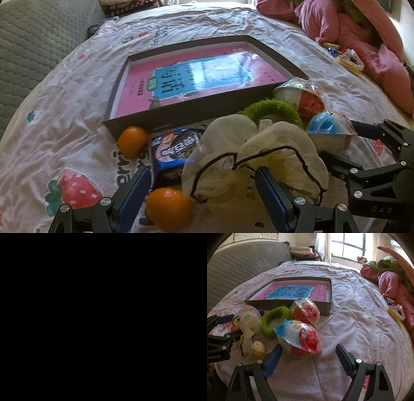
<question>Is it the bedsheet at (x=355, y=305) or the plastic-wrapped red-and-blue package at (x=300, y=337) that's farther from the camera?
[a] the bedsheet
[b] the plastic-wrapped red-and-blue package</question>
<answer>a</answer>
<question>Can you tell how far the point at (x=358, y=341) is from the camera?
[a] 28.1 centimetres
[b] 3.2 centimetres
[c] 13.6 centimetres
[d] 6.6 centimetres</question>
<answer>c</answer>
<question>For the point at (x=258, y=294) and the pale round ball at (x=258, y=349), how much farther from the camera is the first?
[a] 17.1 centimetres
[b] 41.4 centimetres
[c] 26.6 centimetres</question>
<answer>a</answer>
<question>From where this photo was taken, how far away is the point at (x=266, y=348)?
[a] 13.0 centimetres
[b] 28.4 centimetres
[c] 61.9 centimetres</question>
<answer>a</answer>
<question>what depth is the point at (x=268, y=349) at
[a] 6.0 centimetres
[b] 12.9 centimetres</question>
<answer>b</answer>
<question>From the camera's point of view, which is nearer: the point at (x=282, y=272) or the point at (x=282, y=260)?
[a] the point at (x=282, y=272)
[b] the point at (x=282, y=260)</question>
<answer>a</answer>
